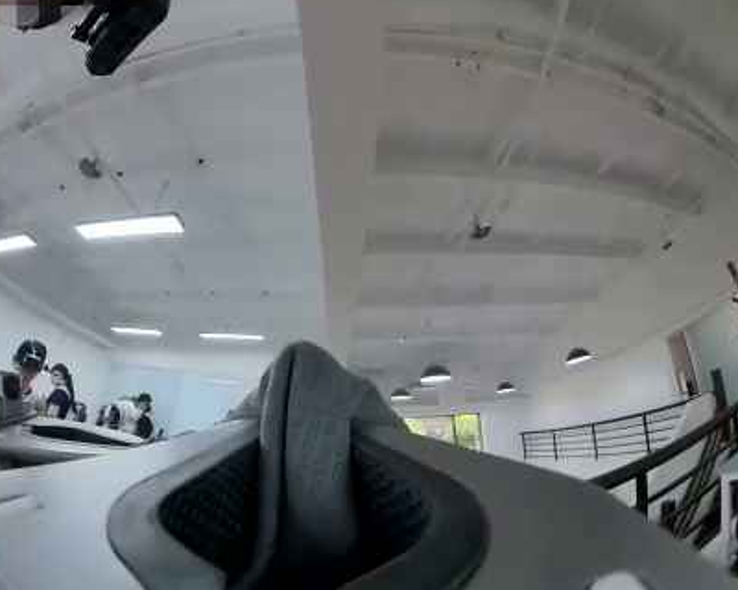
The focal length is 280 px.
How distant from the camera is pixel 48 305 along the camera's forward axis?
3381 millimetres

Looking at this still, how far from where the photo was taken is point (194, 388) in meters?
5.483

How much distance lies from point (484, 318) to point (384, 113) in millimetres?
4860

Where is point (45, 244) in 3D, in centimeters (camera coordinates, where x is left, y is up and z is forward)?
(538.0, 80.9, 268.4)

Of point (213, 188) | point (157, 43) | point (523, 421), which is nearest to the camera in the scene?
point (157, 43)

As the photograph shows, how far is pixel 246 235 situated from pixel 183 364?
443.8 cm

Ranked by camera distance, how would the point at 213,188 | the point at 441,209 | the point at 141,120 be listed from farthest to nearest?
1. the point at 441,209
2. the point at 213,188
3. the point at 141,120

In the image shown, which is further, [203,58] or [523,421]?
[523,421]

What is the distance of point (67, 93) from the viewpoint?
43.59 inches

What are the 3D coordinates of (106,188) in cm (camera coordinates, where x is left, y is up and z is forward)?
(296.3, 123.1, 216.6)

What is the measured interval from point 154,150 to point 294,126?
144.3 centimetres

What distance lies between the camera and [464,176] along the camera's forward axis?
265.6cm

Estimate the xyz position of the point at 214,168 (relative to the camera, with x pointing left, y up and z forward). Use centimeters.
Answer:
(152.7, 130.6, 237.9)

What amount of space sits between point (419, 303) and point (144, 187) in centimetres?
464.9

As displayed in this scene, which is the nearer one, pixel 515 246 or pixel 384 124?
pixel 384 124

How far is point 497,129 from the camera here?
7.592 ft

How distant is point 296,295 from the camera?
193.77 inches

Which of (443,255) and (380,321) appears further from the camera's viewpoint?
(380,321)

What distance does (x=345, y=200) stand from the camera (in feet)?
3.524

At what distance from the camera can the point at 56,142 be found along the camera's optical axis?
56.99 inches

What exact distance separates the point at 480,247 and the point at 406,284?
1.356 m

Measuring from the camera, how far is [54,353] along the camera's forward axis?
12.264ft

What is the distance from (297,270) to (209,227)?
152.3 centimetres
